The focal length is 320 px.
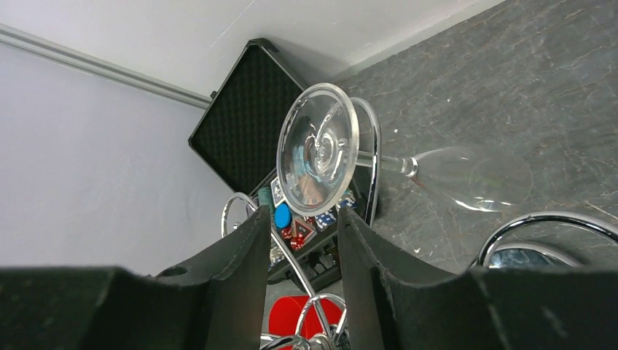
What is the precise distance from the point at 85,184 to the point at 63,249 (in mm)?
140

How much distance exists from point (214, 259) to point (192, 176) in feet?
2.685

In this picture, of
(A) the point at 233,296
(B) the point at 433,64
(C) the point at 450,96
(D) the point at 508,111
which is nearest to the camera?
(A) the point at 233,296

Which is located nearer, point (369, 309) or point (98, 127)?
point (369, 309)

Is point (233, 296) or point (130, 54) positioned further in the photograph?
point (130, 54)

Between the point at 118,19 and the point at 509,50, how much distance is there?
2.153ft

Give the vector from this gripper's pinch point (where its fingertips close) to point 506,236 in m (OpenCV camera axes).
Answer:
(0.245, 0.057, 0.232)

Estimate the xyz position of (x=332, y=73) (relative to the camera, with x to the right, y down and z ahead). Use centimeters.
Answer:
(5.6, -23.0, 70.3)

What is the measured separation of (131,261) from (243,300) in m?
0.781

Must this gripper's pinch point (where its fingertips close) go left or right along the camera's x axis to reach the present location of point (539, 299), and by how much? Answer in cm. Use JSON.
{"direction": "right", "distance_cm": 2.6}

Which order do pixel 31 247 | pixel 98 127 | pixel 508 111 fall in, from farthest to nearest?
pixel 98 127, pixel 31 247, pixel 508 111

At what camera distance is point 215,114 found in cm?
71.0

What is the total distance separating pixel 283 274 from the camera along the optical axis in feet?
2.144

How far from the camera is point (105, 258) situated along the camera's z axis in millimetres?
699

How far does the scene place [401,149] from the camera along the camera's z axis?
52.6 centimetres

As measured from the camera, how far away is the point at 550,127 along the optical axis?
1.214 feet

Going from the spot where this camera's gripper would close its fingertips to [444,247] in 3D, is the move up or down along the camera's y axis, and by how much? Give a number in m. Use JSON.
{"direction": "down", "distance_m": 0.084}

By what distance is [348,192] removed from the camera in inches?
20.53

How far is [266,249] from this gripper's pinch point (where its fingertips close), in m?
0.033

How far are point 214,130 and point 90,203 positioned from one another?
314mm

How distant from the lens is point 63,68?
68.3 cm

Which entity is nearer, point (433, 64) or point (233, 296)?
point (233, 296)

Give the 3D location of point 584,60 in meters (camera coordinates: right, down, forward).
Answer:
(0.317, -0.132, 0.358)

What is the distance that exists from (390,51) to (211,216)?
0.614 m

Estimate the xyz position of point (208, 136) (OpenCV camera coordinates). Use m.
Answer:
(-0.235, -0.094, 0.748)

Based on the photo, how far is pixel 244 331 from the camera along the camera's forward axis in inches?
3.22

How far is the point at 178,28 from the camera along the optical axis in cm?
60.1
